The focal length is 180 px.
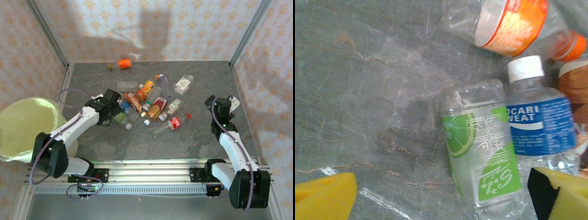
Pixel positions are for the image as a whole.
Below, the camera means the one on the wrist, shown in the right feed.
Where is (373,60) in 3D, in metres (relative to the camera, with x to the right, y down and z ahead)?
(-0.070, -0.053, 0.190)

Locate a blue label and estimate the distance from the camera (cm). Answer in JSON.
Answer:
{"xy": [542, 126], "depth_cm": 15.1}

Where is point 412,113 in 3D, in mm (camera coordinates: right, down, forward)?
(-29, 4, 195)

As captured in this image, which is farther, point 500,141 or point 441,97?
point 441,97

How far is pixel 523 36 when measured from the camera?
0.541 feet

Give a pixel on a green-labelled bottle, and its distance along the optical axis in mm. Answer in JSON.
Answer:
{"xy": [483, 151], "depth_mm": 143}

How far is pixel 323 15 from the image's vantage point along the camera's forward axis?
0.184 metres

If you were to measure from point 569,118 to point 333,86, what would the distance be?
8.91 inches

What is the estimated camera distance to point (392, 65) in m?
0.193

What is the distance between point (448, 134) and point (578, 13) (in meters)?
0.186

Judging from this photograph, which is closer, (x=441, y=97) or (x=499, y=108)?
(x=499, y=108)

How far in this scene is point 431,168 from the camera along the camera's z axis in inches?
7.76

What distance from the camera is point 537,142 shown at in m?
0.153

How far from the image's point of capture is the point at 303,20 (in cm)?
18.1

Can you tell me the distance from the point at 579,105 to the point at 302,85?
0.911 feet

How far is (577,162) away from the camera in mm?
184

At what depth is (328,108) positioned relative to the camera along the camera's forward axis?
18.4 centimetres

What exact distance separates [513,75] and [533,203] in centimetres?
12.3
